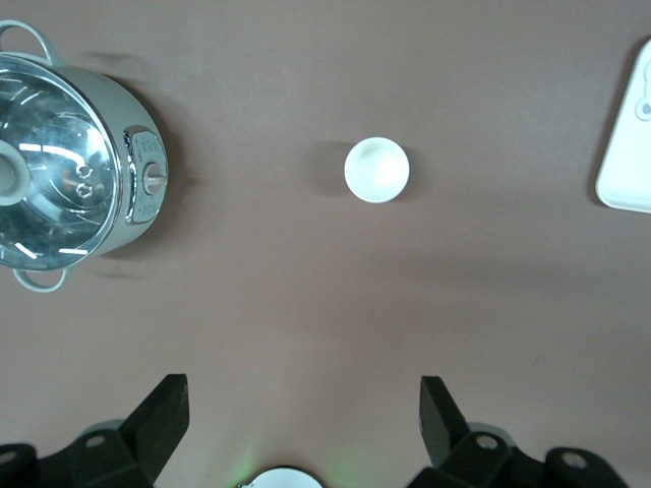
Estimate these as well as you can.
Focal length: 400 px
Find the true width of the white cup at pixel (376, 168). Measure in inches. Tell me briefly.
The real width of the white cup at pixel (376, 168) is roughly 3in.
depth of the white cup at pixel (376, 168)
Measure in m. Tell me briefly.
The white cup at pixel (376, 168) is at a depth of 0.51m.
